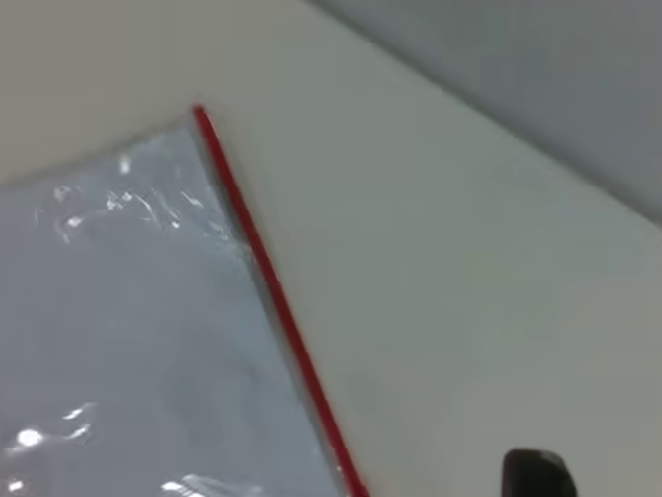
<question>How far off is pixel [423, 368] from whoever took this picture? Use cm. Format: JSON</question>
<answer>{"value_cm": 66.3}</answer>
<question>I need the actual distance from pixel [423, 368] to pixel [307, 267], not the on-screen one. Use cm. Format: JSON</question>
<answer>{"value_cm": 11.5}</answer>
<question>Given 36 centimetres, is pixel [116, 164] nearer the camera than that? Format: JSON</question>
<answer>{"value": false}</answer>
